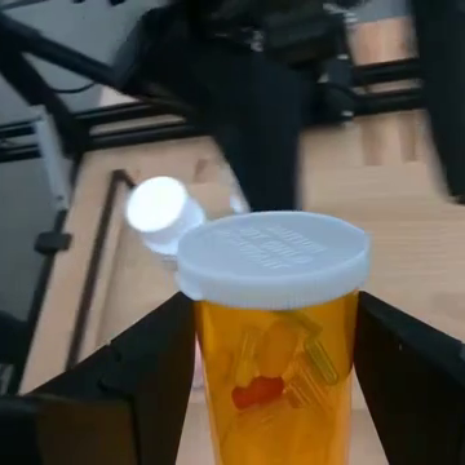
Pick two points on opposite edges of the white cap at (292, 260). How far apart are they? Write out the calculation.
Physical span ≈ 4.2 cm
Edges: (178, 260), (368, 260)
Span in the image = 368 − 178 = 190 px
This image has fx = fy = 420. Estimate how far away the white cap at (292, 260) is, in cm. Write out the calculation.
Depth = focal length × physical span / span in the image = 420 × 4.2 / 190 = 9.3 cm
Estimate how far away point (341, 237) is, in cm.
9.8
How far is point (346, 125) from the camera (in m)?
0.563
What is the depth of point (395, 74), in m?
0.564
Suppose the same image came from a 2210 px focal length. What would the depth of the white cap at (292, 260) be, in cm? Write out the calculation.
Depth = focal length × physical span / span in the image = 2210 × 4.2 / 190 = 48.9 cm
